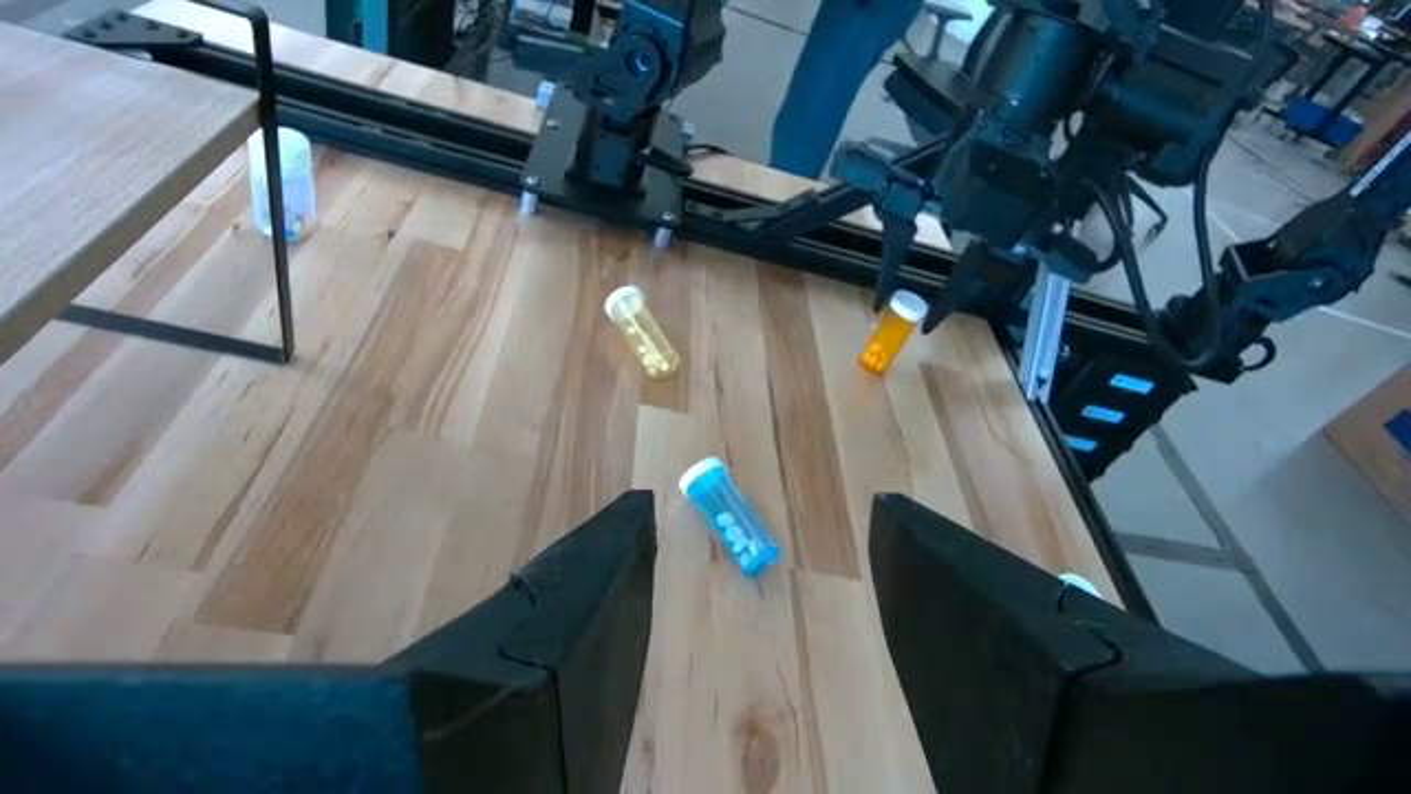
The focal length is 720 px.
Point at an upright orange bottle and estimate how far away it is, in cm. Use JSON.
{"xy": [887, 334], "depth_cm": 51.7}
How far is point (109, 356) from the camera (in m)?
0.350
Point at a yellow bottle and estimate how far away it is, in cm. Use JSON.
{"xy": [642, 331], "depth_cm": 46.9}
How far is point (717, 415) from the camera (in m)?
0.455
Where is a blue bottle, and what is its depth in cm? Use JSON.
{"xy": [728, 514], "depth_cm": 38.2}
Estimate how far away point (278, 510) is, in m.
0.321
